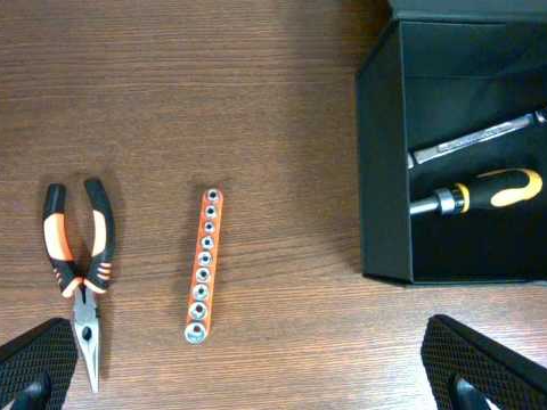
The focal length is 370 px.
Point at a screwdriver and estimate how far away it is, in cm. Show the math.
Location: (503, 187)
Opposite edges: (472, 181), (479, 208)
Apparent size = √((479 − 472)² + (208 − 181)²) = 28 px
Physical size ≈ 2.3 cm
Depth = focal length × physical size / apparent size = 370 × 2.3 / 28 = 30.4 cm
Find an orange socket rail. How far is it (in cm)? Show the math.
Location: (211, 211)
Opposite edges: (195, 343), (214, 188)
Apparent size = √((214 − 195)² + (343 − 188)²) = 156 px
Physical size ≈ 12.0 cm
Depth = focal length × physical size / apparent size = 370 × 12.0 / 156 = 28.5 cm
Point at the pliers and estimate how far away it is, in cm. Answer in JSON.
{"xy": [76, 284], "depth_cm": 28.6}
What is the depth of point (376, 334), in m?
0.30
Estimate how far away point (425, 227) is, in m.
0.32
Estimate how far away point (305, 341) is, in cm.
30.2
